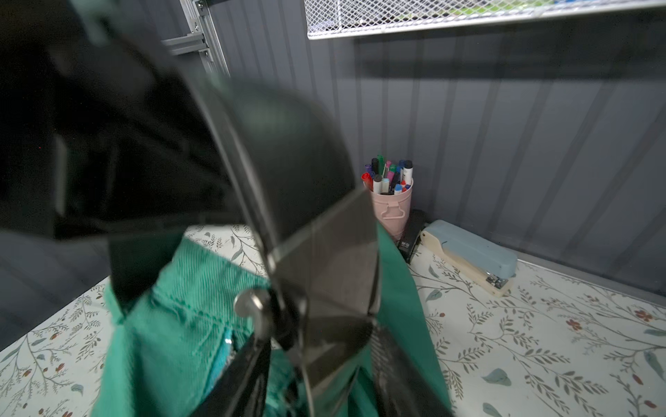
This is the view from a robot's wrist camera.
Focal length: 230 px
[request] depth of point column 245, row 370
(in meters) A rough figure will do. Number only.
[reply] 0.06
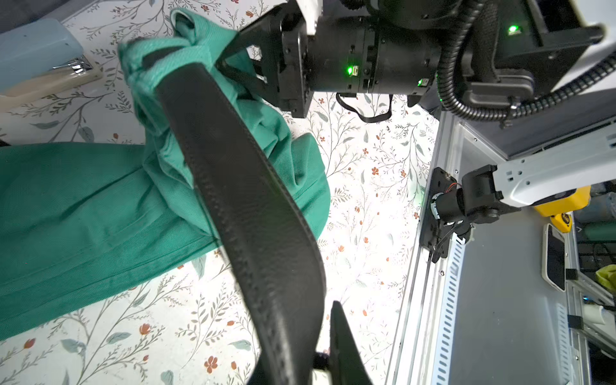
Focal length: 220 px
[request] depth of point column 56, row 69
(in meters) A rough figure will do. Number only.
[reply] 0.29
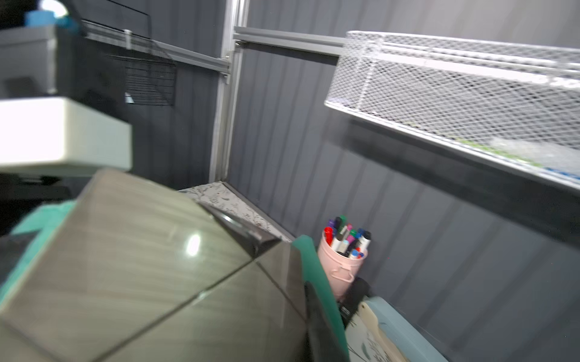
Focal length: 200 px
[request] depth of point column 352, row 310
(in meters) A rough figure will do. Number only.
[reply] 0.39
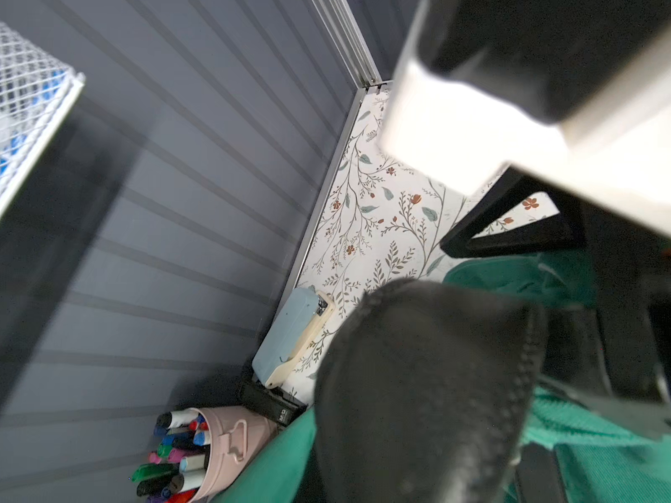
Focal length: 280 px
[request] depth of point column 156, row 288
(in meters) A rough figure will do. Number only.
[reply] 0.36
